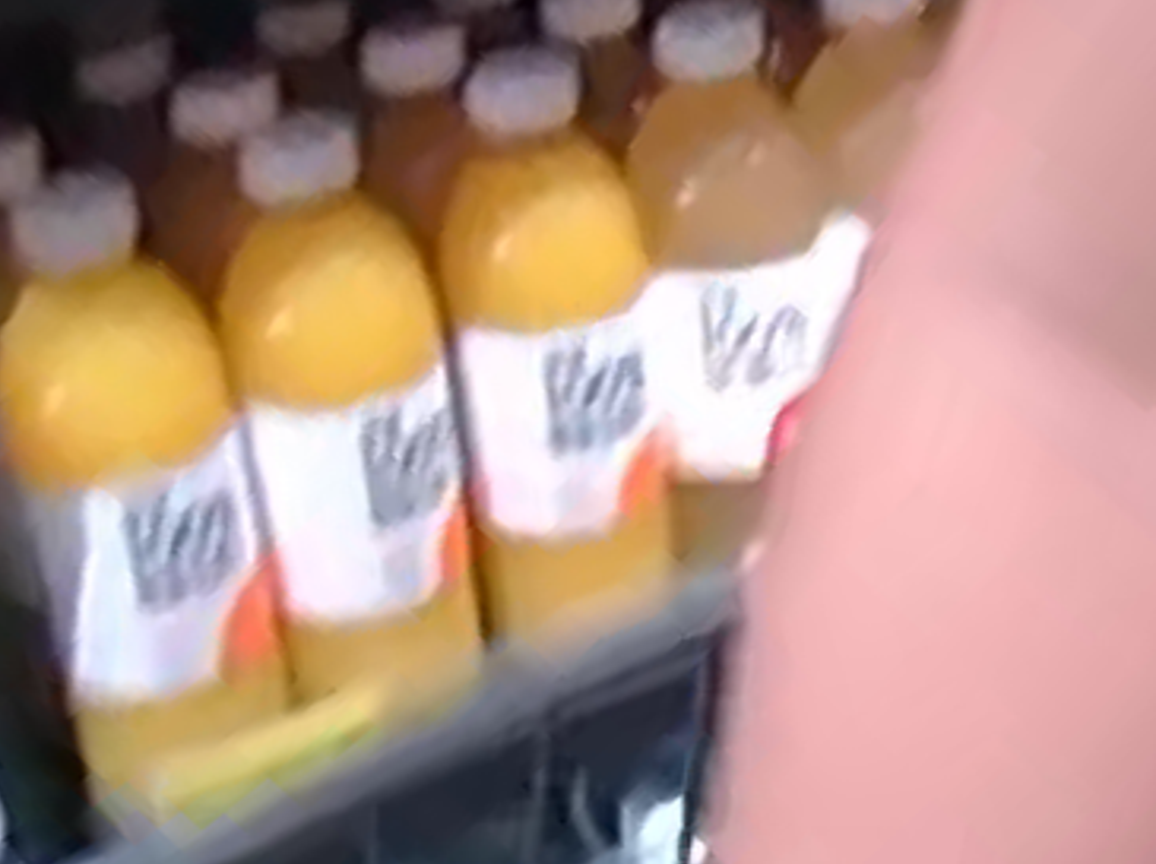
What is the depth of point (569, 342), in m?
0.81
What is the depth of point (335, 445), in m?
0.78
